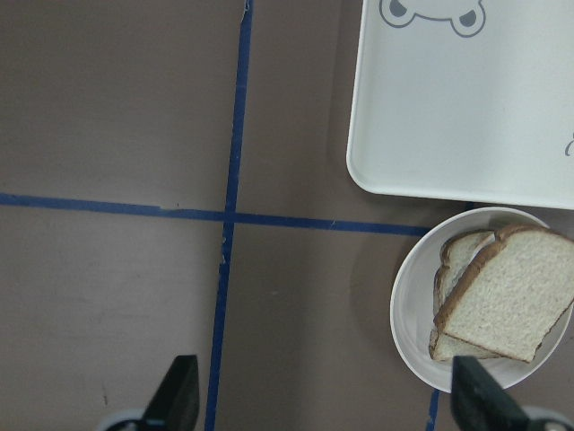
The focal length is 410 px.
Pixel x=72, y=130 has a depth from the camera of 34.5cm.
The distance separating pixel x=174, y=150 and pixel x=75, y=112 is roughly 8.4cm.
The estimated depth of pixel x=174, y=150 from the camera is 35.8cm.
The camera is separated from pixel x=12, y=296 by 36.2cm.
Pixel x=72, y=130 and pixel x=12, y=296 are 15.6cm apart.
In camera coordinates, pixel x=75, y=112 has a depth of 34.3cm.
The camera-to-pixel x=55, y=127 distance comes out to 34.2cm.
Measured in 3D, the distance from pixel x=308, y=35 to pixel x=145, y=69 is 14.0cm.
